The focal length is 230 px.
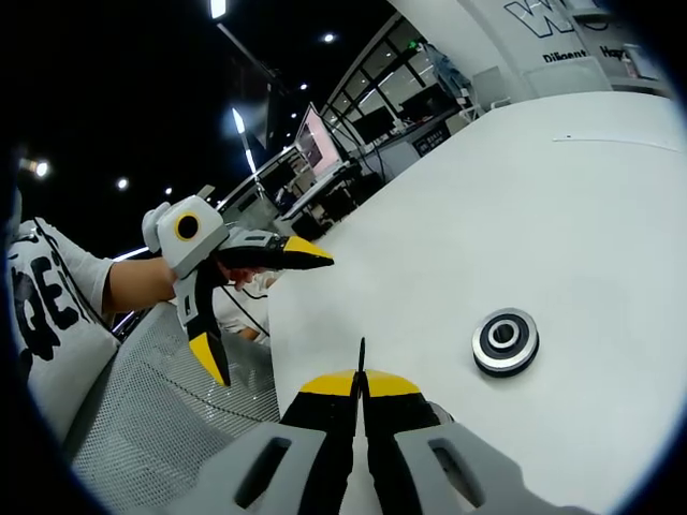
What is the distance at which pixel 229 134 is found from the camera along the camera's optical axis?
2.958 metres

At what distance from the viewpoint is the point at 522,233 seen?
177 mm

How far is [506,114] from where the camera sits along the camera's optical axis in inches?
21.38

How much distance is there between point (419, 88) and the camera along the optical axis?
8.435 ft

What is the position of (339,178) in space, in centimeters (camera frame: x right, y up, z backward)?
(-4.4, 27.2, -69.2)

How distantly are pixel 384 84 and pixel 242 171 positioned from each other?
325.7 centimetres

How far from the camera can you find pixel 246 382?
26.4 centimetres

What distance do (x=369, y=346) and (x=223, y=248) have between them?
0.587 feet

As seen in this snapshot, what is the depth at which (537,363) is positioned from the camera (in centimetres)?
9.3

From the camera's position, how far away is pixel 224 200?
13.367ft

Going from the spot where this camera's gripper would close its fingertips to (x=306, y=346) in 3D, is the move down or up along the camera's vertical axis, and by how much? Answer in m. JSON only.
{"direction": "down", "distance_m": 0.039}

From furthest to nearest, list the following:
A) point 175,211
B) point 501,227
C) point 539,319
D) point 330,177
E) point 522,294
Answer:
1. point 330,177
2. point 501,227
3. point 175,211
4. point 522,294
5. point 539,319

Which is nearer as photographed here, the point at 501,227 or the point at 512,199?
the point at 501,227

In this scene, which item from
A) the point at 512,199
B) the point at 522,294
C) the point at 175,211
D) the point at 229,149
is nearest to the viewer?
the point at 522,294

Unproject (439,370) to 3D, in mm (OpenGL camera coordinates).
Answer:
(60, -75, -139)

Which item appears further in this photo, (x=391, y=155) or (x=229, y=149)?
(x=229, y=149)

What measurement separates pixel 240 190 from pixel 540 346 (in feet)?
16.452

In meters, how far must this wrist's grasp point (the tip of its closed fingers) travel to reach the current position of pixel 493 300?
0.113

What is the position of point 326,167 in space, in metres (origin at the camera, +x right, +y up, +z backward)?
(-0.094, 0.340, -0.752)

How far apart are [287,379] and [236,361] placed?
0.102 metres

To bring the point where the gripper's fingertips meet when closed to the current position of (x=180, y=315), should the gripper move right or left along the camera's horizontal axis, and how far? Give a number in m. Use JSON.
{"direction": "left", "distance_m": 0.161}

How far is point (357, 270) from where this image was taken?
33.5cm

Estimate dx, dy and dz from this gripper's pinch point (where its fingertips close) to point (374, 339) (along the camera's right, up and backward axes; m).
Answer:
(0.015, -0.009, -0.080)

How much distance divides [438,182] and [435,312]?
1.060 ft

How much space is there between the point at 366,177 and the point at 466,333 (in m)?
2.459

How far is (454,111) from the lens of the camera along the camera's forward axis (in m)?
1.703
